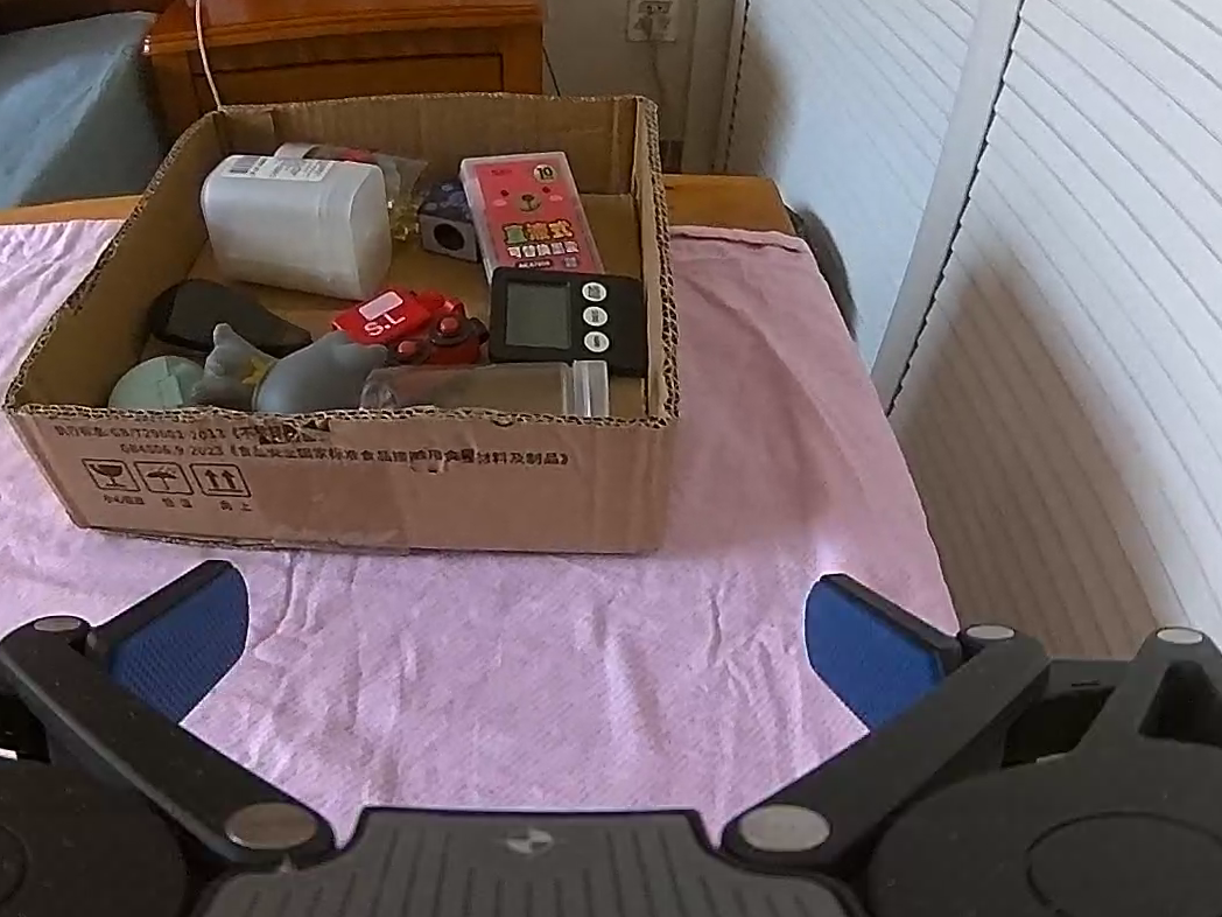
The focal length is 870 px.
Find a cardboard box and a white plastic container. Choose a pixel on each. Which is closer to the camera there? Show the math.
Cardboard box: pixel (490, 481), depth ≈ 29.3 cm
White plastic container: pixel (289, 223), depth ≈ 38.8 cm
Comparison: 29.3 < 38.8
Closer to the camera: cardboard box
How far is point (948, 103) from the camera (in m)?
0.660
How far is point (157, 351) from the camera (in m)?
0.388
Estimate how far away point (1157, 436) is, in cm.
38.4
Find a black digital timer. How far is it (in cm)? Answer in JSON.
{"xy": [548, 317], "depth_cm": 37.3}
